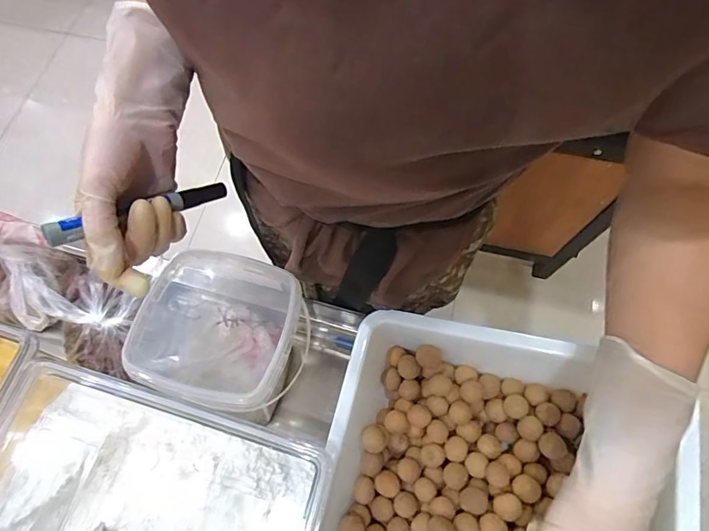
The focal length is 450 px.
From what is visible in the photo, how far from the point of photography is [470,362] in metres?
0.509

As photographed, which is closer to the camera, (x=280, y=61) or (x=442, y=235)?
(x=280, y=61)

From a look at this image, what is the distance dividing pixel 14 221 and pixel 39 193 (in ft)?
3.538

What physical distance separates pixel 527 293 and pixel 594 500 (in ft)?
3.559

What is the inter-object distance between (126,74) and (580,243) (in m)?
1.064

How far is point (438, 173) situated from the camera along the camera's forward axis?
0.740 feet

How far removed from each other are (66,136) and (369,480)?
1709 millimetres

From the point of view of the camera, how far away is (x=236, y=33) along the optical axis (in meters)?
0.223

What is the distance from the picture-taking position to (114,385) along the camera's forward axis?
39.1 centimetres

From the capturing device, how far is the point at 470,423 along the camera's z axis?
1.516ft

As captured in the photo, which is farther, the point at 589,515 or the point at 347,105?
the point at 589,515

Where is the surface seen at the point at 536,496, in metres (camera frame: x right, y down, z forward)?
(0.162, 0.209, 0.425)

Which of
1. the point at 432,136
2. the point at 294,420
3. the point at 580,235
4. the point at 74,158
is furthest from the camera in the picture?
the point at 74,158

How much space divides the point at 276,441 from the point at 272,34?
0.320 meters

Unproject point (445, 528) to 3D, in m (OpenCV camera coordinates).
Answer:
(0.078, 0.230, 0.403)

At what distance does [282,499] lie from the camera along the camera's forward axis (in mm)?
388

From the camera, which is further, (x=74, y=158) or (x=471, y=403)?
(x=74, y=158)

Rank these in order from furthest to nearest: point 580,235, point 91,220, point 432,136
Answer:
1. point 580,235
2. point 91,220
3. point 432,136

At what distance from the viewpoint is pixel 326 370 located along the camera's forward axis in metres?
0.558

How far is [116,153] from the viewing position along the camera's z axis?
0.292 meters

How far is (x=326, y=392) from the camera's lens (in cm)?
54.8

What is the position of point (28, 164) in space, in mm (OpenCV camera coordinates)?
(-1073, -331, 1384)

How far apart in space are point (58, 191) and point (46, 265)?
1160 mm
